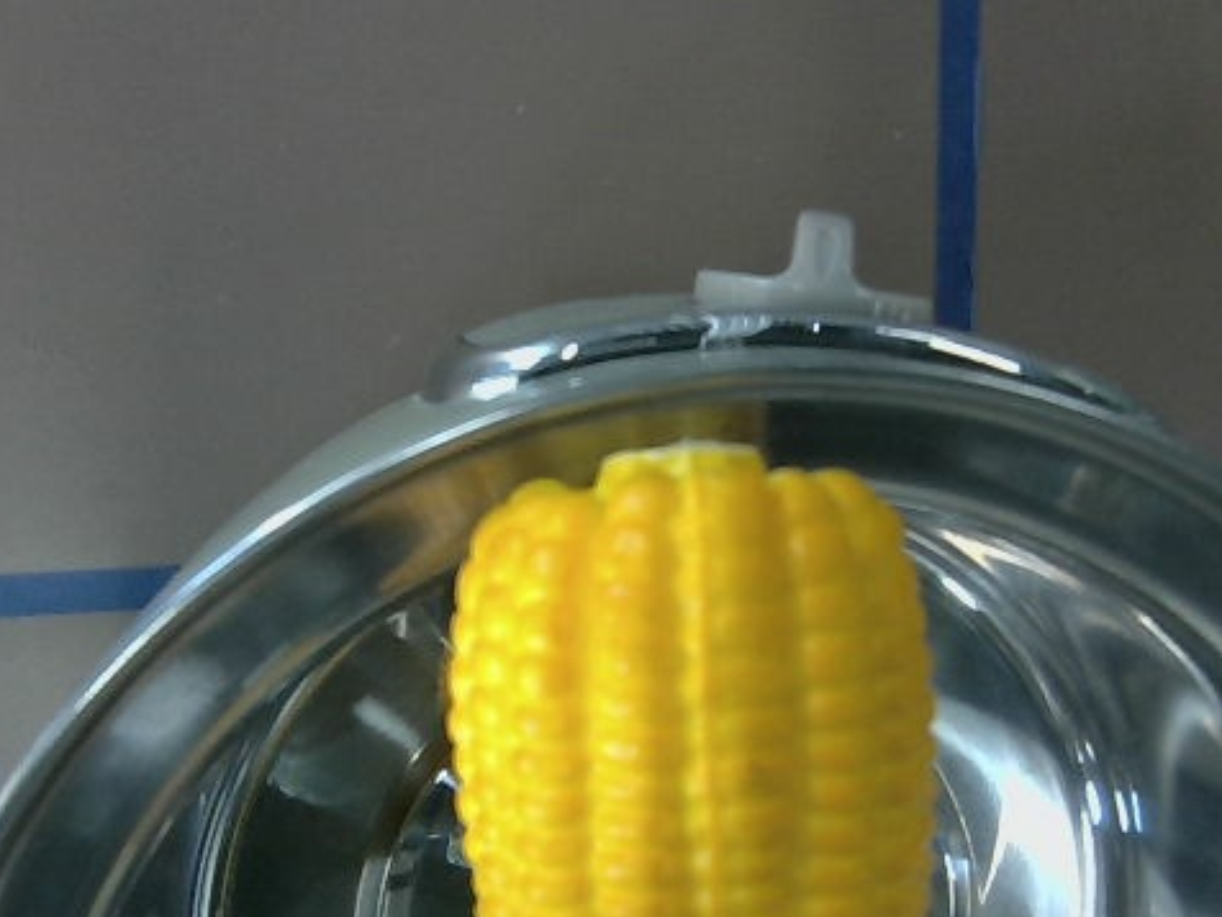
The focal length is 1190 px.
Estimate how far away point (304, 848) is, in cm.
23.3
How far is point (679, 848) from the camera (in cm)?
11.2
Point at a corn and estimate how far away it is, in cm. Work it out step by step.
Location: (694, 748)
Edge pixels: (465, 828), (930, 828)
Size in the image = 930 - 465 = 465 px
Actual size ≈ 4.7 cm
Depth = focal length * actual size / size in the image = 1190 * 4.7 / 465 = 12.0 cm
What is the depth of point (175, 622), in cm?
14.6
